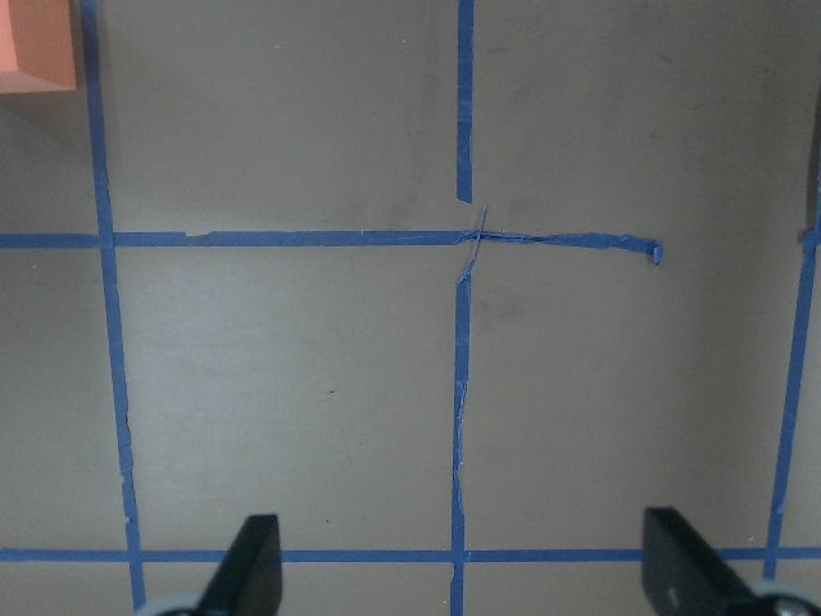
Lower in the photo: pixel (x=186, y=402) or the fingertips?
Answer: the fingertips
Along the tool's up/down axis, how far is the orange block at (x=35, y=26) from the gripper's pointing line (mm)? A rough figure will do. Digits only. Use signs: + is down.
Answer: -202
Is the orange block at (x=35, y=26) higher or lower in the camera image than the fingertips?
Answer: higher
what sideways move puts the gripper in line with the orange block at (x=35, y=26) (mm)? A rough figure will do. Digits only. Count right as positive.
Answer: -233
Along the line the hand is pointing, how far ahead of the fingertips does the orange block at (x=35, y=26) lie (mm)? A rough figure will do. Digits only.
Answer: 202
